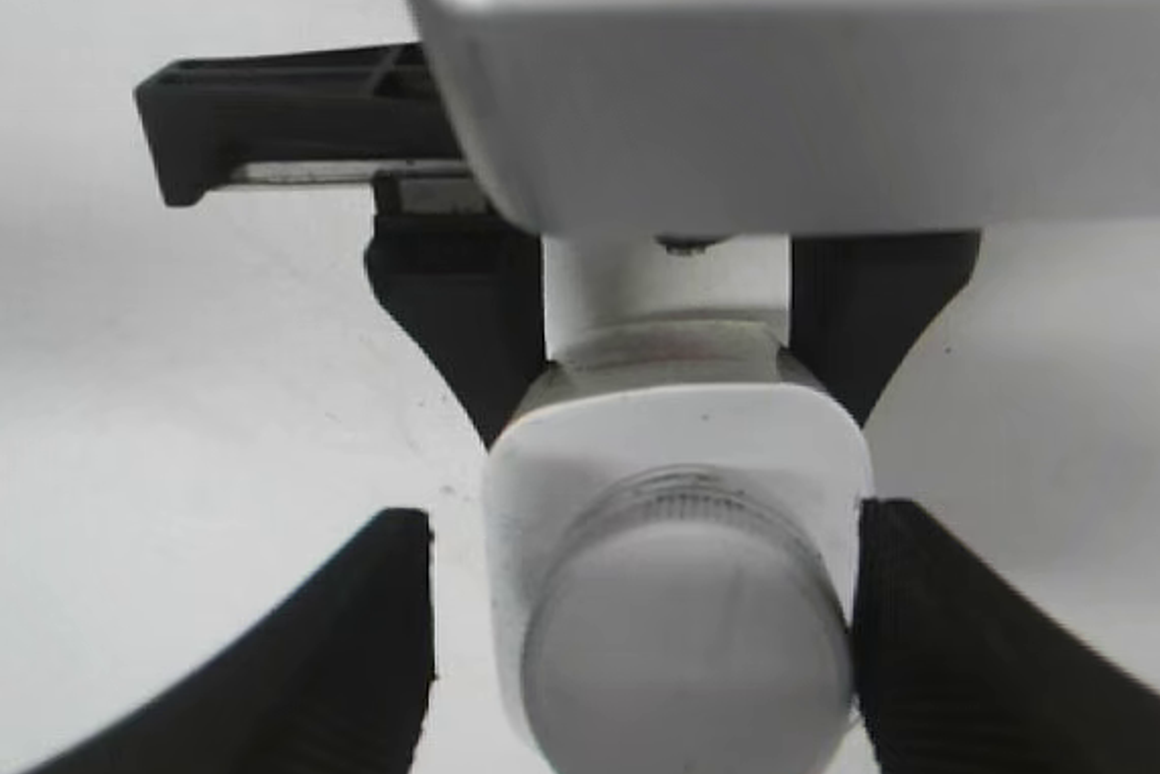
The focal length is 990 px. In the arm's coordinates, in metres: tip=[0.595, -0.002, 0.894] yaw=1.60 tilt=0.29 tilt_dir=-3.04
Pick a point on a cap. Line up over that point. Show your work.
Cap: at (687, 675)
Where the gripper would land: (645, 578)
Offset right in the image ≈ 0.005 m
Offset up in the image ≈ -0.008 m
Image right, in the arm's axes = (cos(yaw), sin(yaw)) = (cos(1.60), sin(1.60)) = (-0.029, 1.000)
Image up, in the arm's axes = (-sin(yaw), cos(yaw)) = (-1.000, -0.029)
Move = offset right × image right + offset up × image up = 0.005 × (-0.029, 1.000) + (-0.008) × (-1.000, -0.029) = (0.008, 0.005) m
Goal = tip + move = (0.595, -0.002) + (0.008, 0.005) = (0.603, 0.003) m
Length of the move = √(0.008² + 0.005²) = 0.009 m
Lined up before the move (within 0.02 m)? 0.009 < 0.02, so yes
